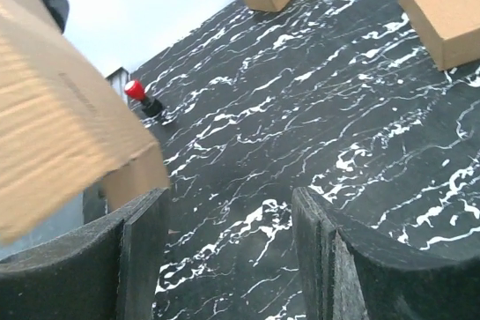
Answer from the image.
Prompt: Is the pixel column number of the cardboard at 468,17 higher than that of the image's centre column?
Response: yes

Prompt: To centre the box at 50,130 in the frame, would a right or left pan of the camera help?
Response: left

